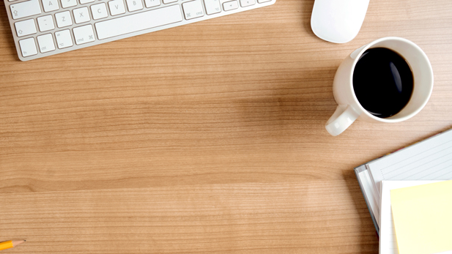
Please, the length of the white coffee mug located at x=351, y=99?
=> 11.8 cm
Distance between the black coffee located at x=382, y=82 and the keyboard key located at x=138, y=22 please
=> 26.1 cm
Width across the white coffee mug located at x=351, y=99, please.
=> 8.1 cm
